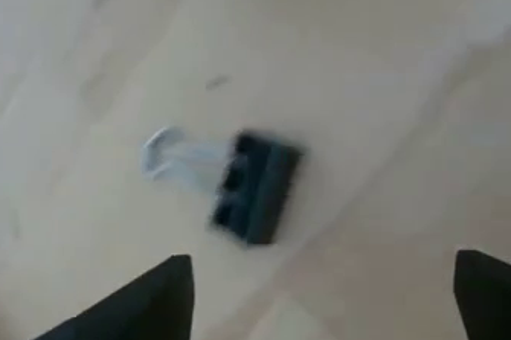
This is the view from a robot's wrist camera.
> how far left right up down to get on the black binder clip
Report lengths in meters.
left 0.020 meters, then up 0.008 meters
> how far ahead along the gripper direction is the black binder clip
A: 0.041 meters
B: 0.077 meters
A
